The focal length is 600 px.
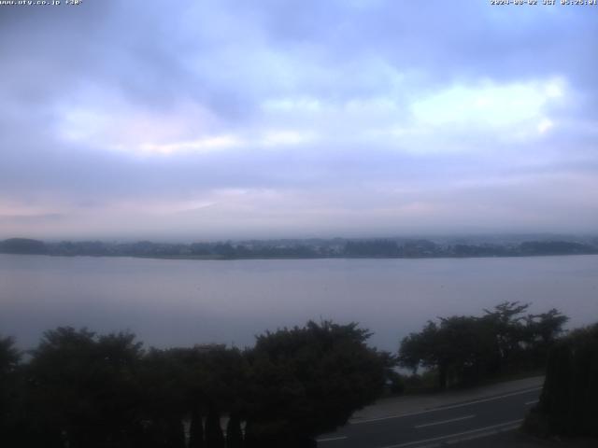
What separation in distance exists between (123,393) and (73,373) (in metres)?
0.86

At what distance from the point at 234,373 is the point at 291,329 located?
2.19 metres

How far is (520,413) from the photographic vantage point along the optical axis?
1516 cm

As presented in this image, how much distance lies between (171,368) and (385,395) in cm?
1002

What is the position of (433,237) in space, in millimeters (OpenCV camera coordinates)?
(14112, 1426, 62781)

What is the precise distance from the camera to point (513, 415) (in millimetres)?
14875

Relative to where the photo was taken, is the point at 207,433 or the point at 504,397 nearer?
the point at 207,433

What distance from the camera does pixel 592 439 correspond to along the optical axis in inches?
471

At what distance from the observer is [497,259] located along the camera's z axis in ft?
180

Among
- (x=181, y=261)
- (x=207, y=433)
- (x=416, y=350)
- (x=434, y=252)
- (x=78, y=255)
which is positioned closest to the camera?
(x=207, y=433)

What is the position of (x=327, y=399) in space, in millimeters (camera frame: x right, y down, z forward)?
(522, 3210, 10930)

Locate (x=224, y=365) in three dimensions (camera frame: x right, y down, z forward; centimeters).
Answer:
(-142, 270, 1138)

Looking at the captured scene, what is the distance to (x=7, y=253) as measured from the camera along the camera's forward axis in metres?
19.9

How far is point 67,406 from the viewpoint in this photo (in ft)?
29.9

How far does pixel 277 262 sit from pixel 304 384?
127 ft

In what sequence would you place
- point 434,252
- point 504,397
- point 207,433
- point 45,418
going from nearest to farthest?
point 45,418
point 207,433
point 504,397
point 434,252

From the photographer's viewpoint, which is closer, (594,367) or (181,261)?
(594,367)

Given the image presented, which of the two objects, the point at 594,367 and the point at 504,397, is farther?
the point at 504,397

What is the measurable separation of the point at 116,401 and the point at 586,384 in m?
9.22

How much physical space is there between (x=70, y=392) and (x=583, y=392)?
32.4 ft

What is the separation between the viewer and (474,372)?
67.8 ft

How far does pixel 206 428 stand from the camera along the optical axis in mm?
10914

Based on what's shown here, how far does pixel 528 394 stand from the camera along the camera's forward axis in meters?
17.5
